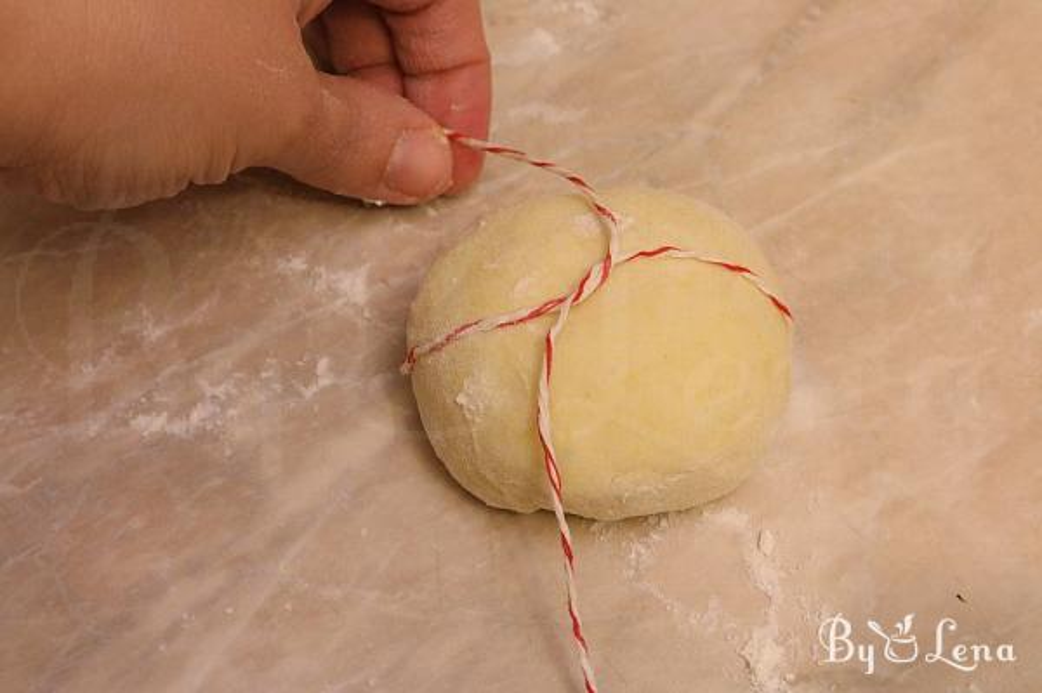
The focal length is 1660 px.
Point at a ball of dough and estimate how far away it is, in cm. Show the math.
Location: (613, 360)
Opposite edges: (419, 360), (787, 360)
Size in the image = 787 - 419 = 368 px
True size ≈ 9.4 cm
Depth = focal length × true size / size in the image = 1660 × 9.4 / 368 = 42.4 cm
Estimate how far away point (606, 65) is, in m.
0.536
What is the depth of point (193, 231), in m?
0.498
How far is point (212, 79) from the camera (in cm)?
40.6
